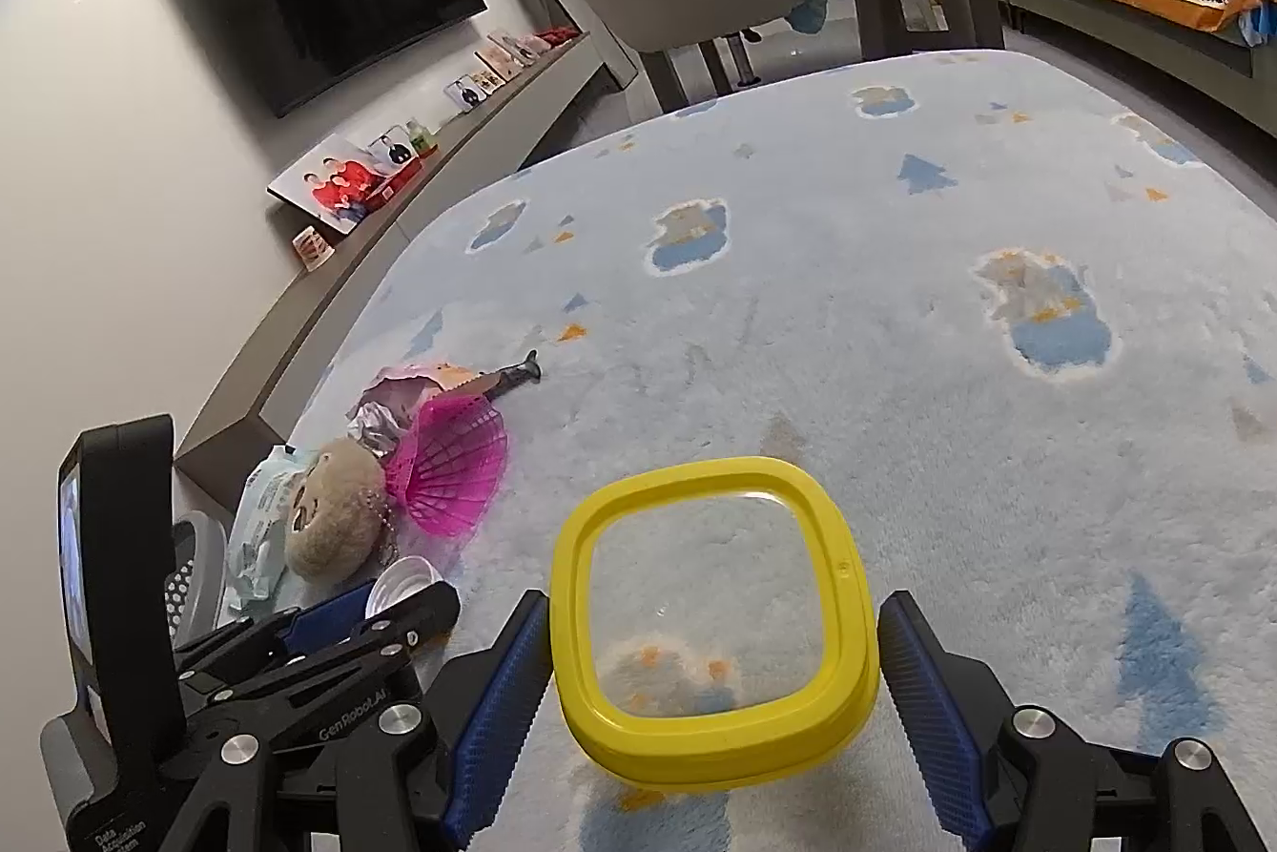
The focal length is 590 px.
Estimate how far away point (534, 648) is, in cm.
10.4
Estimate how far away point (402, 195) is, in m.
1.045
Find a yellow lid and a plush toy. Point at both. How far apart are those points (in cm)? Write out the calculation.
Yellow lid: pixel (795, 732), depth: about 9.3 cm
Plush toy: pixel (339, 499), depth: about 23.1 cm
Difference in the image plane: about 19.0 cm
Depth difference = 23.1 - 9.3 = 13.8 cm
Total distance = sqrt(difference in the image plane^2 + depth difference^2) = sqrt(19.0^2 + 13.8^2) = 23.5 cm
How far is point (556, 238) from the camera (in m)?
0.404
